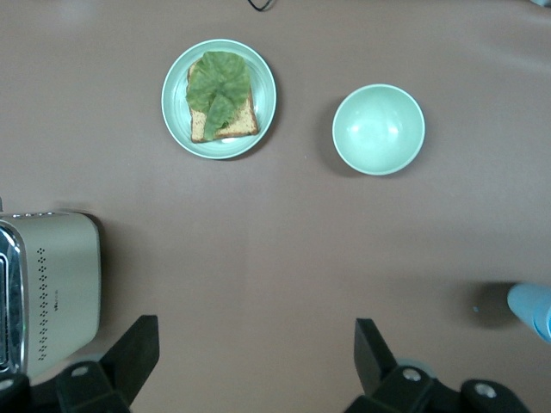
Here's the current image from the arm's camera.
Is it the case that the point at (518, 70) is closer to the camera than the point at (89, 184)? Answer yes or no. -> Yes.
Is the distance from the camera to the point at (34, 319) smaller than the distance from the camera to the point at (43, 132)? Answer yes or no. -> Yes.
Can you tell how far the point at (467, 52) is from the camera, in centimeters? Digits only. -> 52.6
